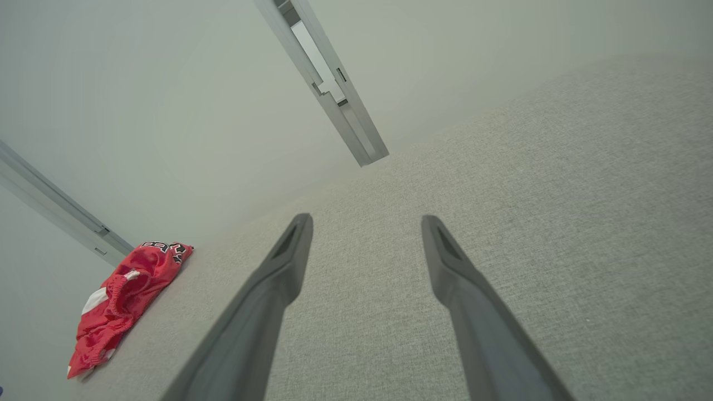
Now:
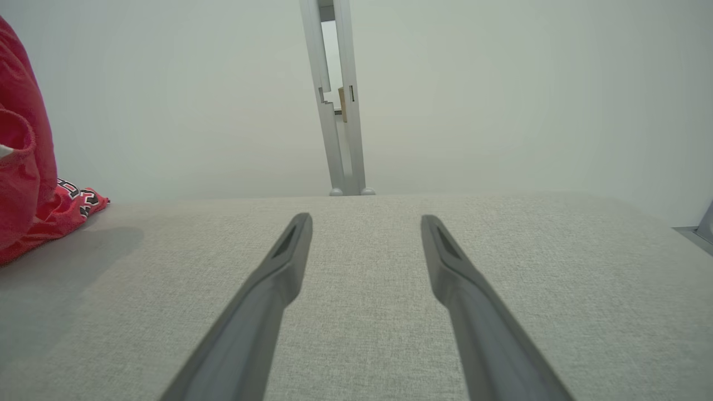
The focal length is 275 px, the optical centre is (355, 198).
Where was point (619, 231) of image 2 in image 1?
[628, 82]
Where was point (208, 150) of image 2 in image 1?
[247, 179]
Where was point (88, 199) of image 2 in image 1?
[177, 249]
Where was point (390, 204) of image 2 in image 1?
[407, 152]
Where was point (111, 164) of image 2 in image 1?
[180, 222]
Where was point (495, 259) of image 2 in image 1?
[509, 155]
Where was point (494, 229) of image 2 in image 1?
[504, 131]
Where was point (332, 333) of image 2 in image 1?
[386, 260]
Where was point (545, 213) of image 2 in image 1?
[551, 98]
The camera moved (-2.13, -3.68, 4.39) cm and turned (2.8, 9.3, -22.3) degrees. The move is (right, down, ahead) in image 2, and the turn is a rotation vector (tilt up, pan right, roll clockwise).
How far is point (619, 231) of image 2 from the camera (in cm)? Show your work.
Match in image 1: (628, 82)
Lens distortion: too large to triangulate
Depth ~ 30.6 cm
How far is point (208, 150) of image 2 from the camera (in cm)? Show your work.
Match in image 1: (247, 179)
Lens distortion: small
Corrected for the turn = (247, 179) rotated by (-2.8, -9.3, 22.3) degrees = (208, 140)
Disparity in y = 140 - 150 = -10 px
Pixels from centre = 140 - 198 = -58 px
Depth = (focal length * move down - pixels from centre * move ahead) / disparity = (275 * (-3.68) - (-58) * 4.39) / (-10) = (-1012 - (-254.62)) / (-10) = -757.38 / (-10) = 75.7 cm
